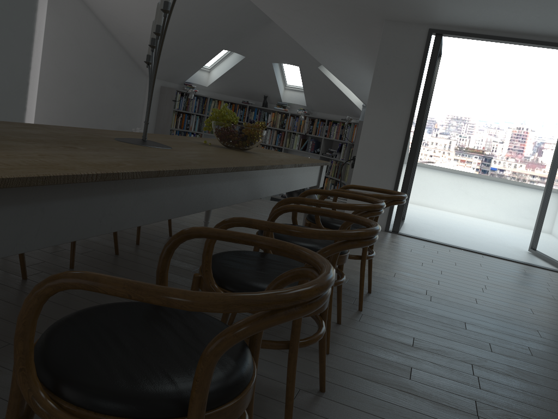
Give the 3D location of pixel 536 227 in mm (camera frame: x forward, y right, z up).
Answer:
(6221, 3316, -415)

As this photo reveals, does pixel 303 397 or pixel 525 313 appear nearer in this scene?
pixel 303 397

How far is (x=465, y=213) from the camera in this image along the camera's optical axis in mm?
9253

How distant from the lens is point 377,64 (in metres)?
5.74

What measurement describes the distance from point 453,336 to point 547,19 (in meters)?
3.81

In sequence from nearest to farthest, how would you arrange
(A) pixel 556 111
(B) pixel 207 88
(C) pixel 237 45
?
(C) pixel 237 45, (B) pixel 207 88, (A) pixel 556 111

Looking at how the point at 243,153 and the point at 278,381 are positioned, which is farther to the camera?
the point at 243,153

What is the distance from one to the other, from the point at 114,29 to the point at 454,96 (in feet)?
56.1

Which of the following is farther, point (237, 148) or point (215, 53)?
point (215, 53)

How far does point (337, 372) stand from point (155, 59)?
1635 mm

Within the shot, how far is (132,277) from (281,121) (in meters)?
8.22

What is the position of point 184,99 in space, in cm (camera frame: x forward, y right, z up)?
(976, -191, 194)

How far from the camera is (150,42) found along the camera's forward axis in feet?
8.15

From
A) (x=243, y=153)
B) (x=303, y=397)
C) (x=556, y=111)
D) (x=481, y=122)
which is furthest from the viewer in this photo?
(x=481, y=122)

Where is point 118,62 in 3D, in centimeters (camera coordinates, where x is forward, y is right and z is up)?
(839, -279, 230)

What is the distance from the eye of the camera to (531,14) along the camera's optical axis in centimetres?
494

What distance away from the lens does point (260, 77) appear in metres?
10.2

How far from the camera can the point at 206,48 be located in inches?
345

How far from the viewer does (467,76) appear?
21037 millimetres

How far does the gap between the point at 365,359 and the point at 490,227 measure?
6680 mm

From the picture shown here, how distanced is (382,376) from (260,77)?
8.70 meters

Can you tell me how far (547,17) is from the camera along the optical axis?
4.91m

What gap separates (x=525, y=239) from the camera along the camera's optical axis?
7423 mm
